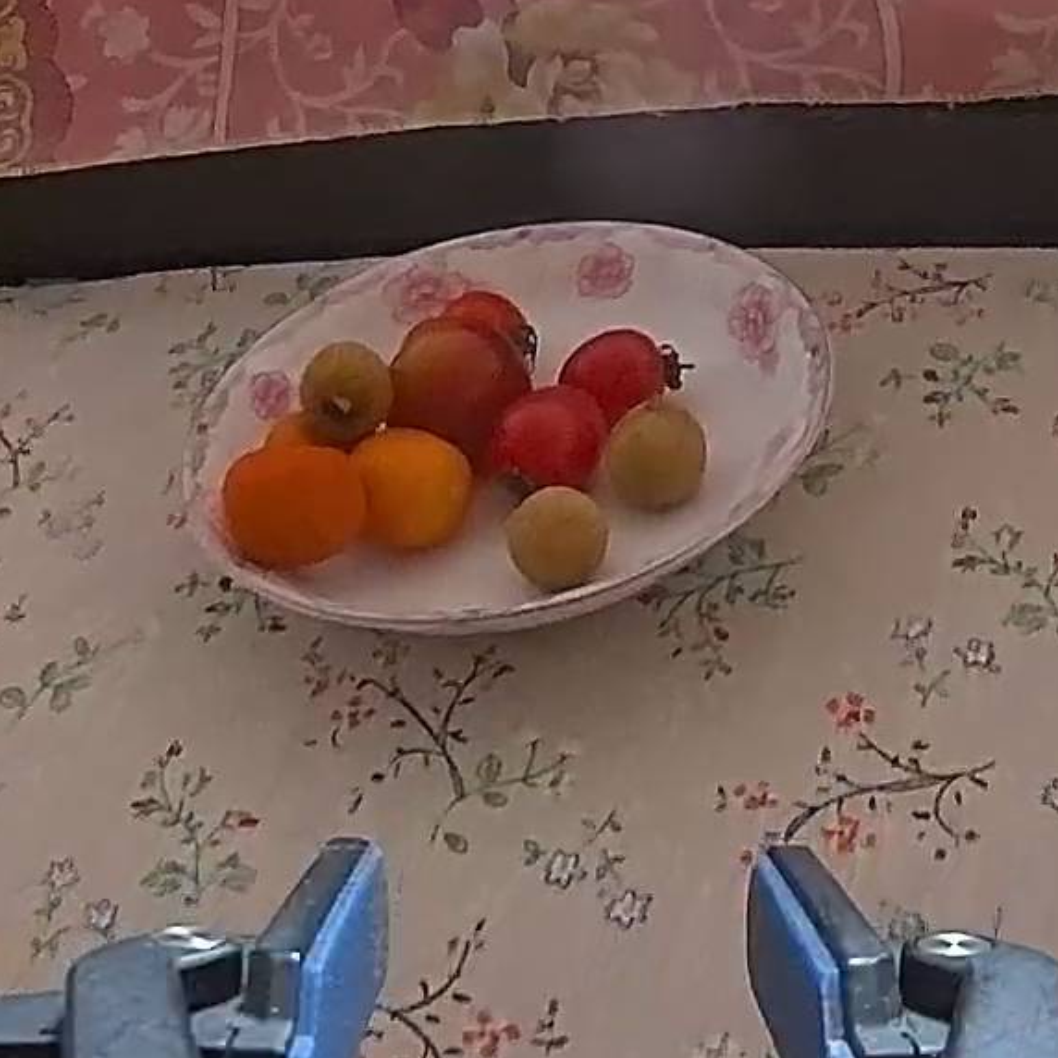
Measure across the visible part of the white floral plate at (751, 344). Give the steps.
Actual size: about 17.8 cm
Edges: (187, 475), (832, 383)
Size in pixels = sqrt((832 - 187)^2 + (475 - 383)^2) = 652 px
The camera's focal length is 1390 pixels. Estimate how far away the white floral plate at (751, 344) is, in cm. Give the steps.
Depth = focal length * actual size / size in pixels = 1390 * 17.8 / 652 = 37.9 cm
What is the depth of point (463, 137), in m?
0.476
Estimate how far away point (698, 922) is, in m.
0.281
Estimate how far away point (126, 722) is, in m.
0.354
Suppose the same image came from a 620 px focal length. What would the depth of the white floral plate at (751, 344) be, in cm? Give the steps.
Depth = focal length * actual size / size in pixels = 620 * 17.8 / 652 = 16.9 cm
